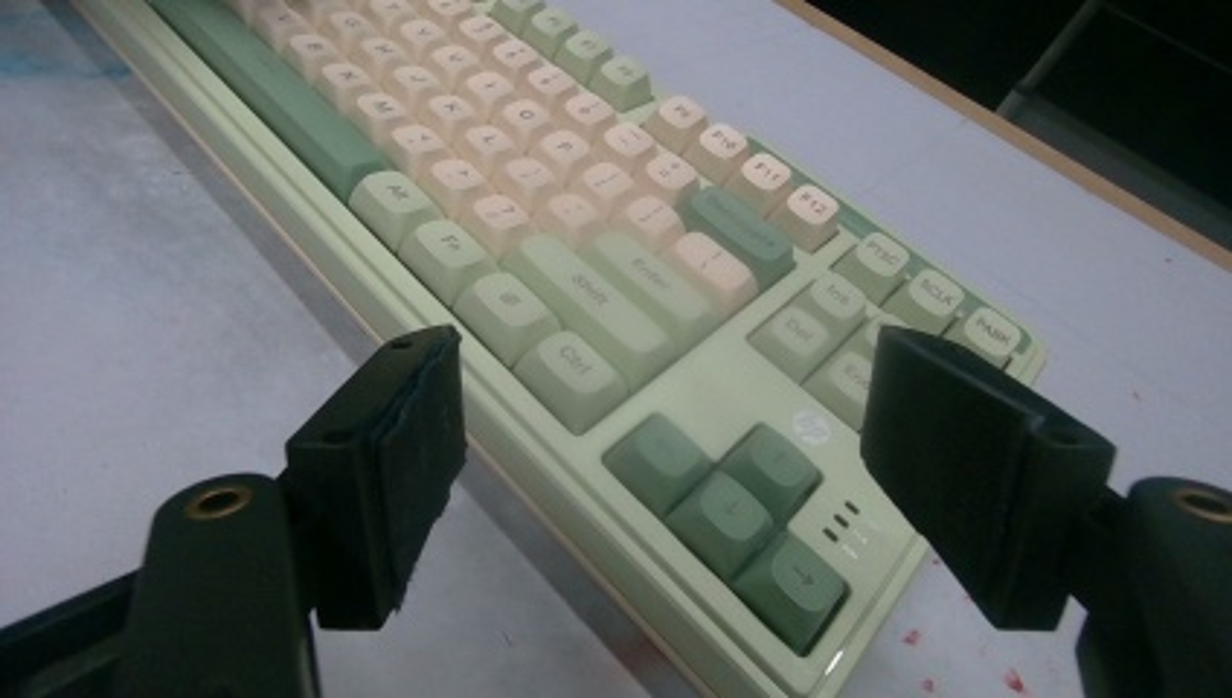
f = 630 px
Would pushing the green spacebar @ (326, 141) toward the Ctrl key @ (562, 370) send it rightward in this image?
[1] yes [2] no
[1]
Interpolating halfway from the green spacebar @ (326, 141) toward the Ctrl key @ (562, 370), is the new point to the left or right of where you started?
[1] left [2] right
[2]
